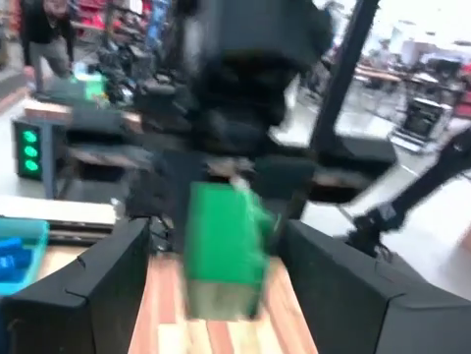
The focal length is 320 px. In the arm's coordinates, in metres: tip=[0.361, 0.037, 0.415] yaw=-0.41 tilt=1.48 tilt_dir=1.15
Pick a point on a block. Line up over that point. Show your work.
Block: pixel (227, 250)
Where the gripper would land: (222, 235)
Gap right in the picture ~ 0.000 m
Gap up in the picture ~ -0.014 m
Picture right, in the arm's axes = (cos(yaw), sin(yaw)) = (cos(-0.41), sin(-0.41)) = (0.917, -0.399)
Picture up, in the arm's axes = (-sin(yaw), cos(yaw)) = (0.399, 0.917)
Move = gap right * picture right + gap up * picture up = 0.000 * (0.917, -0.399) + (-0.014) * (0.399, 0.917) = (-0.006, -0.013) m
New position = tip + move = (0.361, 0.037) + (-0.006, -0.013) = (0.355, 0.024) m
Distance to move = sqrt((-0.006)**2 + (-0.013)**2) = 0.014 m
Lined up before moving (within 0.02 m)? 0.014 < 0.02, so yes
